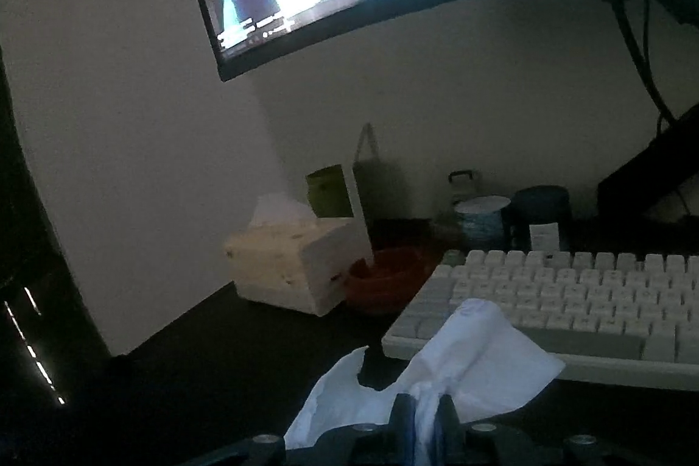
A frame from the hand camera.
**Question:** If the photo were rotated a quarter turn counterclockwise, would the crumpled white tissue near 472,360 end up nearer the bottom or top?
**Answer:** top

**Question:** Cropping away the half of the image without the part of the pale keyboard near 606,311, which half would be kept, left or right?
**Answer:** right

